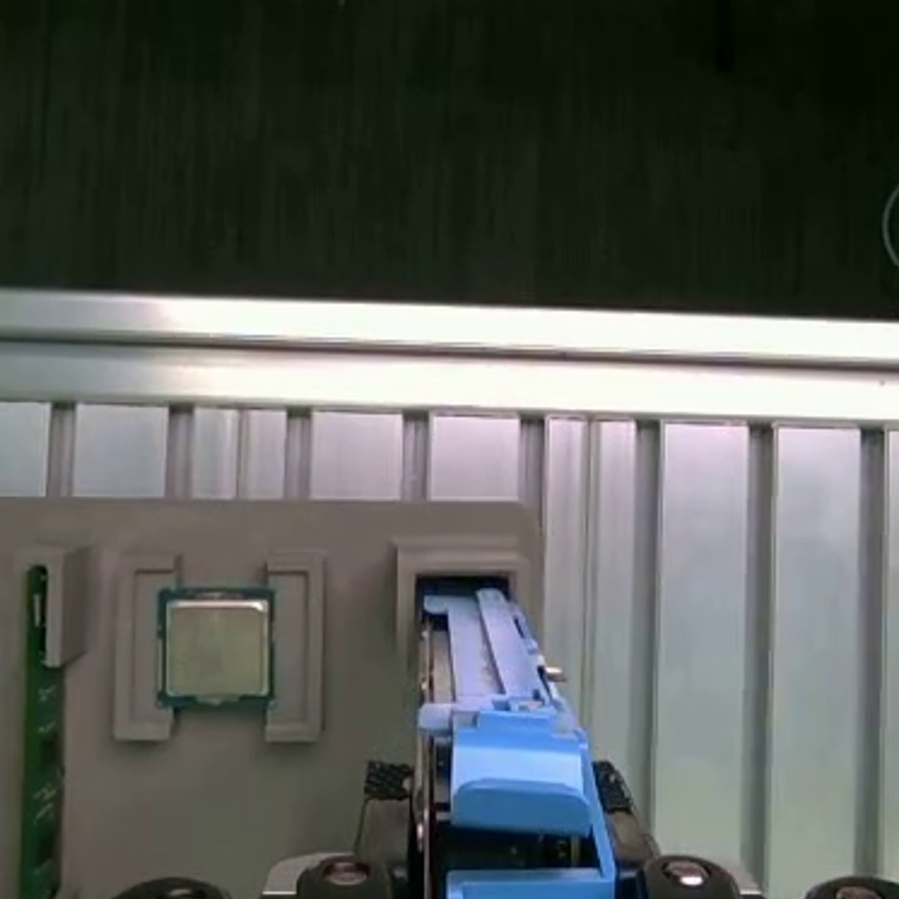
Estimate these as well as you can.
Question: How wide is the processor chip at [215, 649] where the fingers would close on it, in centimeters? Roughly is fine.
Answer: Just about 4cm.

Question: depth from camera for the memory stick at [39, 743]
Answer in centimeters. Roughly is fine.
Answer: Roughly 29cm from the viewpoint.

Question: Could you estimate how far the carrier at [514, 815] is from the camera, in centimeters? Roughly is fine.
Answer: I'd say 12cm.

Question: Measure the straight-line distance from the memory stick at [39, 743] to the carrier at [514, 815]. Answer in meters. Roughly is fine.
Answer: Close to 0.22m.

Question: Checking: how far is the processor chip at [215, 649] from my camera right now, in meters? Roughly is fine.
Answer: About 0.30m from the camera.

